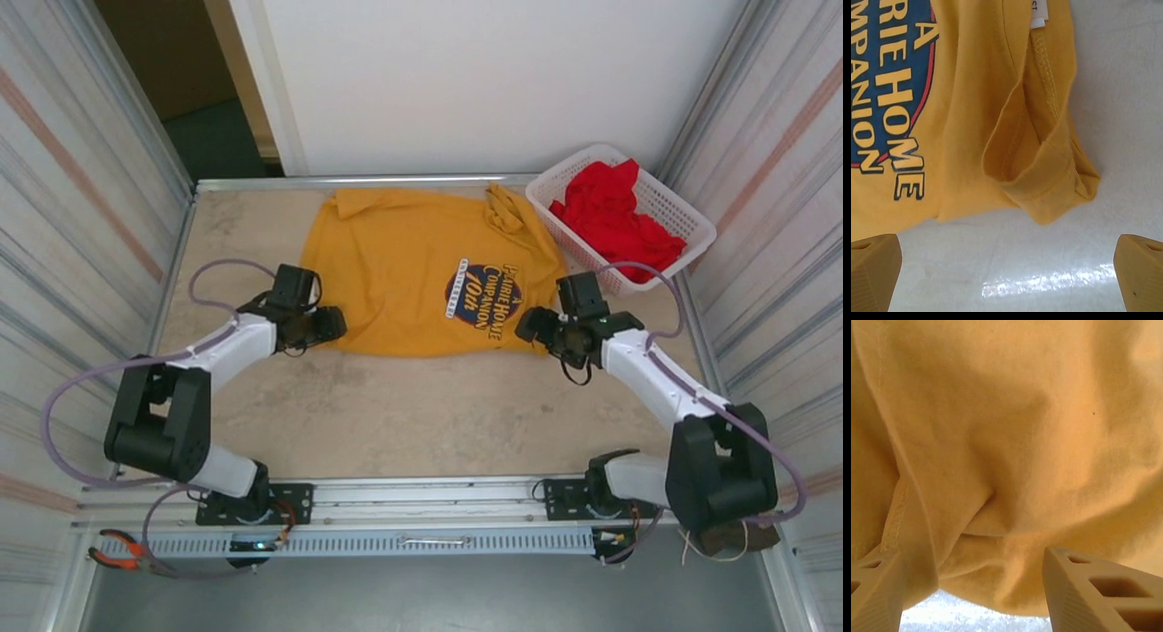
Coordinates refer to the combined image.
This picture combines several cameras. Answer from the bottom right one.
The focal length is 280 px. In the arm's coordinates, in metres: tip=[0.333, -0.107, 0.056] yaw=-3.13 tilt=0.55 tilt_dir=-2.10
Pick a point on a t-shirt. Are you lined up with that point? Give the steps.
T-shirt: pixel (1029, 432)
Where the gripper would land: (959, 546)
Offset right in the image ≈ 0.029 m
Offset up in the image ≈ 0.046 m
Image right, in the arm's axes = (cos(yaw), sin(yaw)) = (cos(-3.13), sin(-3.13)) = (-1.000, -0.012)
Image up, in the arm's axes = (-sin(yaw), cos(yaw)) = (0.012, -1.000)
Move = offset right × image right + offset up × image up = 0.029 × (-1.000, -0.012) + 0.046 × (0.012, -1.000) = (-0.028, -0.046) m
Target = tip + move = (0.333, -0.107) + (-0.028, -0.046) = (0.305, -0.153) m
Length of the move = √((-0.028)² + (-0.046)²) = 0.054 m
Lined up (within 0.02 m)? 0.054 ≥ 0.02, so no
